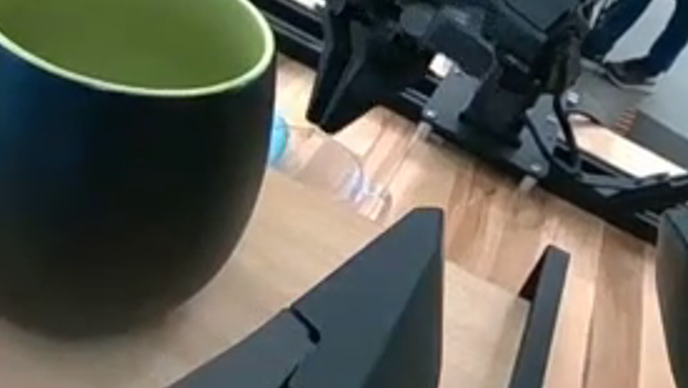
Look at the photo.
**Question:** Quick check: how far is pixel [231, 123] from pixel [311, 251] in inches? A rough figure will do. Spell it out.
**Answer:** Five inches

**Question:** Distance from camera to pixel [451, 163]: does it exceed 60 inches? (Y/N)
**Answer:** N

**Question:** Tell me the distance between pixel [491, 176] and pixel [126, 234]. (Unit: inches) A rough figure will do. Spell it out.
**Answer:** Twenty inches

